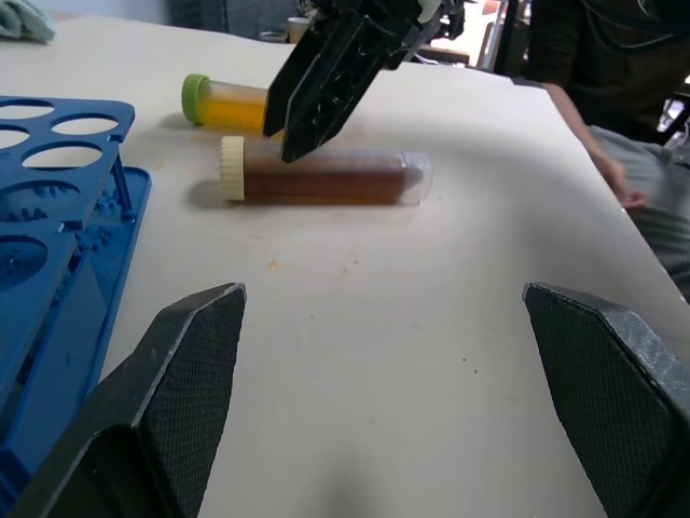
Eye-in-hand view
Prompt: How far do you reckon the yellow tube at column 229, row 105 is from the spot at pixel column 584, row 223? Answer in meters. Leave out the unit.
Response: 0.245

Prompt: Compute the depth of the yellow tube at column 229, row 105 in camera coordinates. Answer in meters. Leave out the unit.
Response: 0.294

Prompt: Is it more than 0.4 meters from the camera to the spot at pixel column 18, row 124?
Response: no

